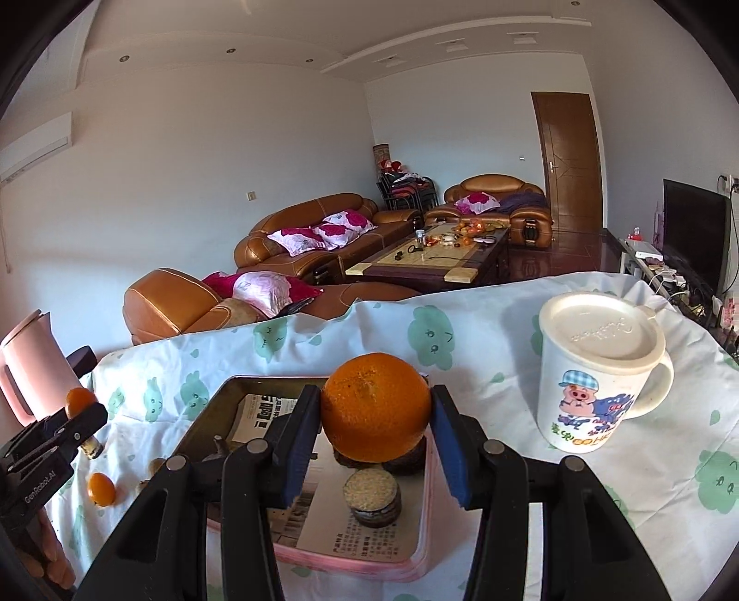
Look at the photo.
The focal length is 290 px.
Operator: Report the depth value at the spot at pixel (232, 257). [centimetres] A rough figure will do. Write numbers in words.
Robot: two hundred forty-seven centimetres
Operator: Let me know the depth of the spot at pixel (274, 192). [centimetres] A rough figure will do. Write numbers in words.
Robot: two hundred seventy-five centimetres
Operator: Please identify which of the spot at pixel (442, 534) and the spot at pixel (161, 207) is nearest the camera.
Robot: the spot at pixel (442, 534)
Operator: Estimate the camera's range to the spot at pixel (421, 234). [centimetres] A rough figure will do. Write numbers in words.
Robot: one hundred eighty-four centimetres
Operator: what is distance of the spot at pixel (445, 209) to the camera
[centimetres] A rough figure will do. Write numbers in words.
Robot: three hundred twenty-five centimetres
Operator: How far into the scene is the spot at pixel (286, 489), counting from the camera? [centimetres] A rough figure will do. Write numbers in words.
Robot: six centimetres
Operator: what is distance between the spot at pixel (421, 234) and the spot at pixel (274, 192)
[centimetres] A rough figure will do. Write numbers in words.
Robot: one hundred eighty-six centimetres
